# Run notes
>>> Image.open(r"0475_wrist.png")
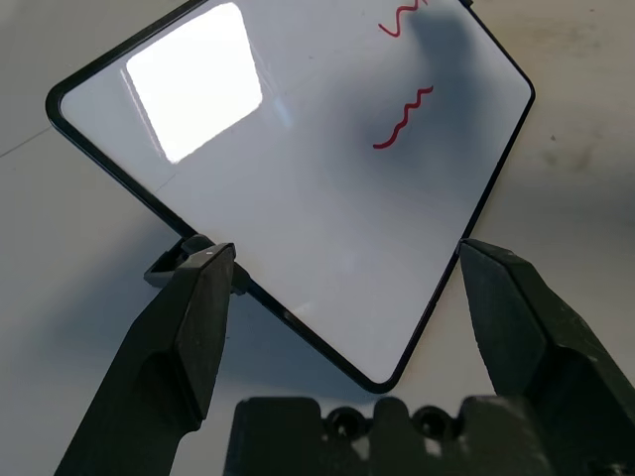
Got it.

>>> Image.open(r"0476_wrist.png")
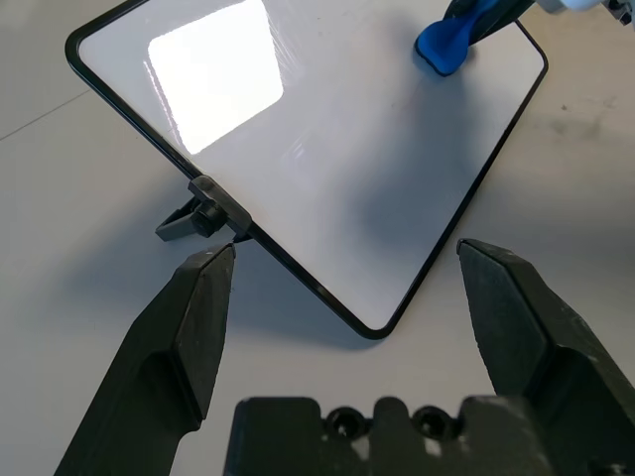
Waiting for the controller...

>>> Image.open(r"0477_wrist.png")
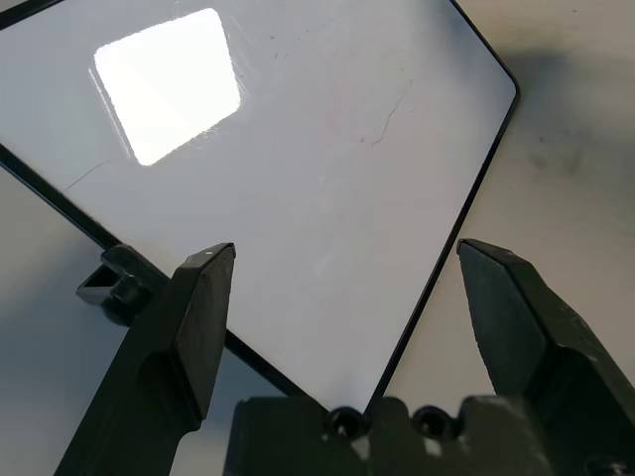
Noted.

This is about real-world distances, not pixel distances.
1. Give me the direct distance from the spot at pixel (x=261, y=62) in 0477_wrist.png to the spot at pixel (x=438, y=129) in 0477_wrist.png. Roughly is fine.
About 72 mm apart.
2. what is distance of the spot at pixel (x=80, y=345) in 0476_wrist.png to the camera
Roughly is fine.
Depth: 184 mm.
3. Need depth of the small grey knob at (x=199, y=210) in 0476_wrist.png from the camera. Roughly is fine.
The camera is 102 mm from the small grey knob at (x=199, y=210) in 0476_wrist.png.
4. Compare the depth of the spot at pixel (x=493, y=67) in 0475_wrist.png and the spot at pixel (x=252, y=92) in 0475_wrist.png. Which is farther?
My answer is the spot at pixel (x=493, y=67) in 0475_wrist.png.
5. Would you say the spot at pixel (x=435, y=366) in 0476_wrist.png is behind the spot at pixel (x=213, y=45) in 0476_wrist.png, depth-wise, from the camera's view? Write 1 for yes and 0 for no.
1
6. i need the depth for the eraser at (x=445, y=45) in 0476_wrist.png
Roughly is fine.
That's 155 mm.
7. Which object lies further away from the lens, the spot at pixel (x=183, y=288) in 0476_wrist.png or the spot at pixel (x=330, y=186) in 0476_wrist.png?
The spot at pixel (x=330, y=186) in 0476_wrist.png is further away.
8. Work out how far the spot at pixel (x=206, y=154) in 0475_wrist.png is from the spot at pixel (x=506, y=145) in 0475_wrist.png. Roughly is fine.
They're about 140 mm apart.
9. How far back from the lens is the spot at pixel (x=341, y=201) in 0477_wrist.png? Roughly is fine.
The camera is 114 mm from the spot at pixel (x=341, y=201) in 0477_wrist.png.
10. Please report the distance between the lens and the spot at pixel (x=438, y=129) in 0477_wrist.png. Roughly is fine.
147 mm, roughly.
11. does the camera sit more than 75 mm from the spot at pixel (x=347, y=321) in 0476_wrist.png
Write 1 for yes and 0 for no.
1
